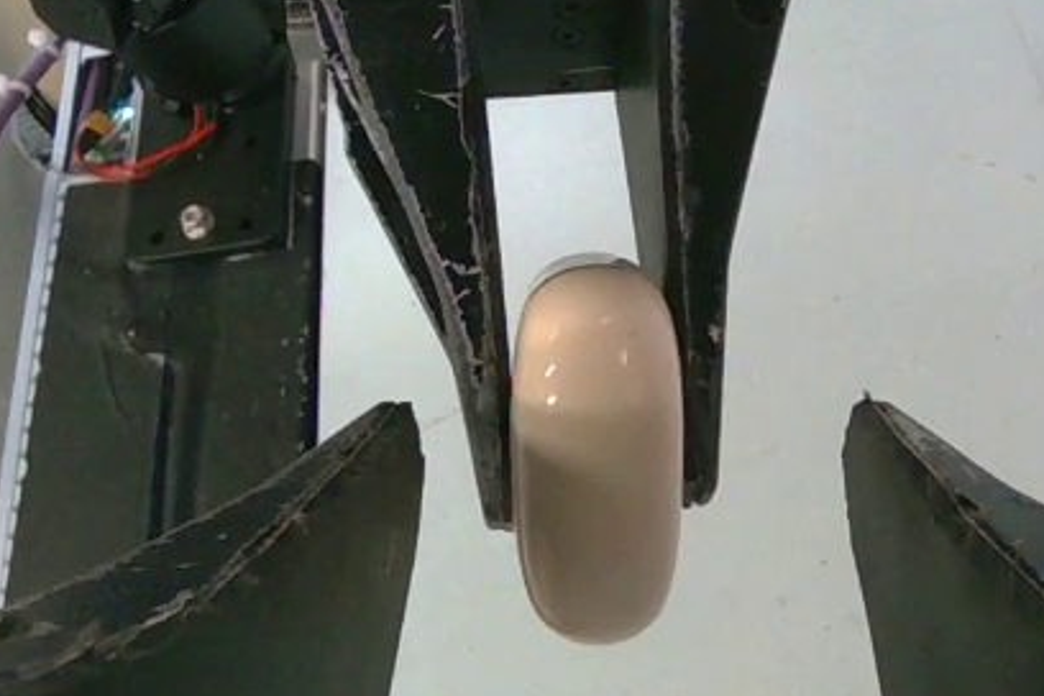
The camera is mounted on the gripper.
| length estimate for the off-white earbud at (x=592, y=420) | 5.2cm |
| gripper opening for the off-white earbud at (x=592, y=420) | 2.2cm |
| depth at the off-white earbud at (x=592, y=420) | 13.9cm |
